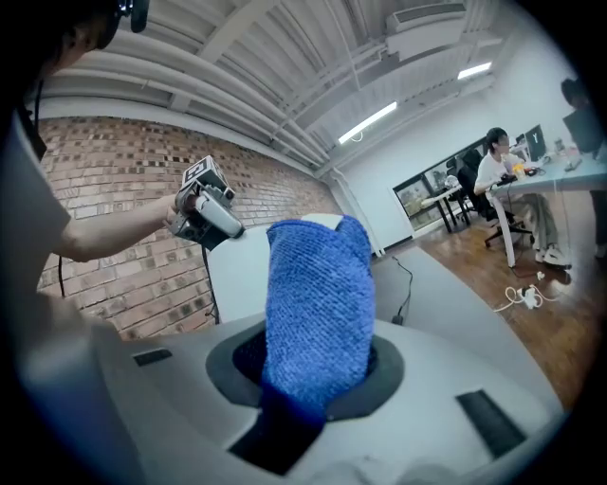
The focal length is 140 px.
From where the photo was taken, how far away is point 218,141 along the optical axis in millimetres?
1107

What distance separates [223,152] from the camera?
1.101m

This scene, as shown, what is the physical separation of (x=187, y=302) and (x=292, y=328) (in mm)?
721

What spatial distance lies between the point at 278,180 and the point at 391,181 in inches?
113.46

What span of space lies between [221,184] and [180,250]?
1.872 feet

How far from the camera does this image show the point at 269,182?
4.963ft

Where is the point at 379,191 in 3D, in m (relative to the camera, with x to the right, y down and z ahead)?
(1.881, -1.220, 3.206)

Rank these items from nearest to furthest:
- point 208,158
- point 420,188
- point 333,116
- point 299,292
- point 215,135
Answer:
point 299,292
point 208,158
point 215,135
point 333,116
point 420,188

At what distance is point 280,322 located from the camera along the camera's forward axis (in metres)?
0.064

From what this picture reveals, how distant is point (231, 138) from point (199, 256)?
139.7 centimetres

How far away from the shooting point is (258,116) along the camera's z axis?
1.238 meters

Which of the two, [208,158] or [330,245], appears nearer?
[330,245]

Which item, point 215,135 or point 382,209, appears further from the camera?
point 382,209

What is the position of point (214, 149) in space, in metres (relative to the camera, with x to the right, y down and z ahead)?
(-0.796, -0.821, 1.027)

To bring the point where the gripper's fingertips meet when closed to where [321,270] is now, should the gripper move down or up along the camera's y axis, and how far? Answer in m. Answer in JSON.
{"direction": "up", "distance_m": 0.039}

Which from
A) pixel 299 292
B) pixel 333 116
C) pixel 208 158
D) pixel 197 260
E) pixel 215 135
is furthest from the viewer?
pixel 333 116

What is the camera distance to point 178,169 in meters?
0.697

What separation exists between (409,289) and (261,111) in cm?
209.3

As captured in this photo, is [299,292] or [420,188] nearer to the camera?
[299,292]

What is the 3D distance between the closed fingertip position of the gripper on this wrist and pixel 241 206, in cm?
107.9

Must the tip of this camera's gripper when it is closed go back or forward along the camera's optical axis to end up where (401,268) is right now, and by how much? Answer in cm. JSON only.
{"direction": "forward", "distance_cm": 50.5}

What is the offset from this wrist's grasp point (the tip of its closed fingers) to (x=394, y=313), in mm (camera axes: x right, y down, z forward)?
(287, 172, 268)

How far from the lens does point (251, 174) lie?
1.306 m

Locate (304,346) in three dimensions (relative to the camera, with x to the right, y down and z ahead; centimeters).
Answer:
(0.0, 4.9, 5.7)

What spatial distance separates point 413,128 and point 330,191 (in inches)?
107.73

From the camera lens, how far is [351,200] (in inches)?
136.35

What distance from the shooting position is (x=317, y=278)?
64 mm
